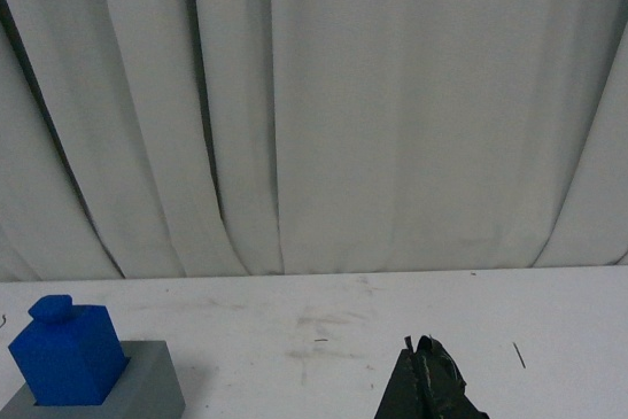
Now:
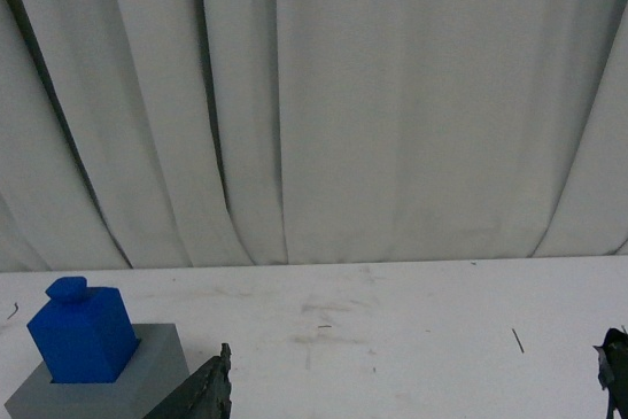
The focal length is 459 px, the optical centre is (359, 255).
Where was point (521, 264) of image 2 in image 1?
[522, 274]
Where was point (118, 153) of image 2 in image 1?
[109, 161]
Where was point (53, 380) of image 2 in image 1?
[36, 403]
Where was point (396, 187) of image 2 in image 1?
[395, 197]
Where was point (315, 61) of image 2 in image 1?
[311, 68]
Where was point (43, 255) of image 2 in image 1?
[32, 265]
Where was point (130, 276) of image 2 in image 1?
[122, 286]
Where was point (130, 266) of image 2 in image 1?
[122, 277]
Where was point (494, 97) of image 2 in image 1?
[495, 105]
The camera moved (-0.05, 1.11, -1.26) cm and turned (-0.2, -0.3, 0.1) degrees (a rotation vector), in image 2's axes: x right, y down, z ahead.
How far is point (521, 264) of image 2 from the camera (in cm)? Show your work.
In image 1: (522, 274)
Lens distortion: small
With the camera's turn undone = (522, 274) rotated by (0.2, 0.3, -0.1) degrees = (525, 272)
Parallax in y = 272 - 264 = 8 px, too small to triangulate
Depth by eye ≈ 62.9 cm
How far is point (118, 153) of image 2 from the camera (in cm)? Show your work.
In image 1: (109, 161)
Lens distortion: small
With the camera's turn undone = (109, 161) rotated by (0.2, 0.3, -0.1) degrees = (112, 160)
Parallax in y = 160 - 153 = 7 px, too small to triangulate
Depth by eye ≈ 51.2 cm
